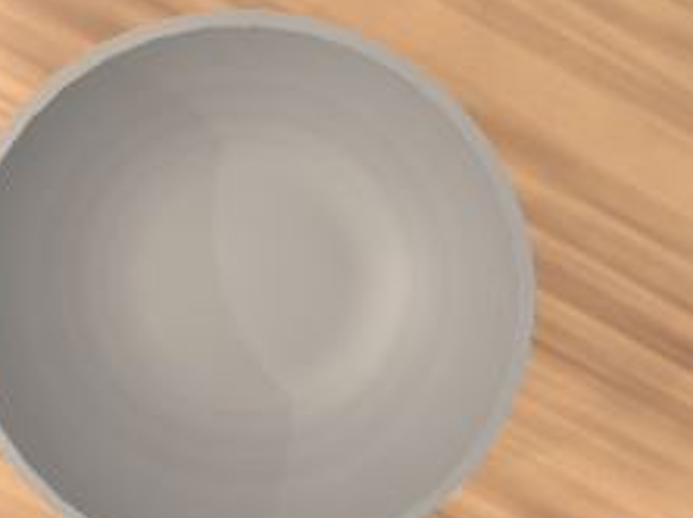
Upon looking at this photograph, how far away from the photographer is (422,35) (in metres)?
0.212

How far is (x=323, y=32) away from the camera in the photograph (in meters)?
0.179

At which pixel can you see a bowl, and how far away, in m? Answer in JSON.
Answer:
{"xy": [241, 294], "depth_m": 0.216}

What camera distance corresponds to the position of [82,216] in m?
0.205

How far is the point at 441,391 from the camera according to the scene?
0.208 meters

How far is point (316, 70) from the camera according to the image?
19.1 cm
